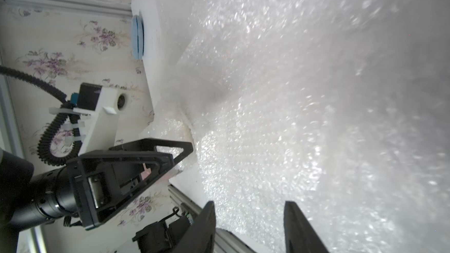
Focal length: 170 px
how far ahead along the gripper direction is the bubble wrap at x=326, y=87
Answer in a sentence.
In the gripper's forward direction, the gap from the tips to the bubble wrap at x=326, y=87 measures 0.075 m.

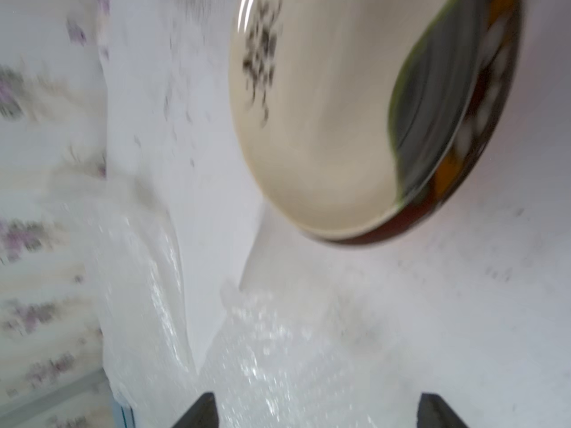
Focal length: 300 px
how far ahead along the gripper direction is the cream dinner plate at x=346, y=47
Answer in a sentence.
In the gripper's forward direction, the gap from the tips to the cream dinner plate at x=346, y=47 measures 0.118 m.

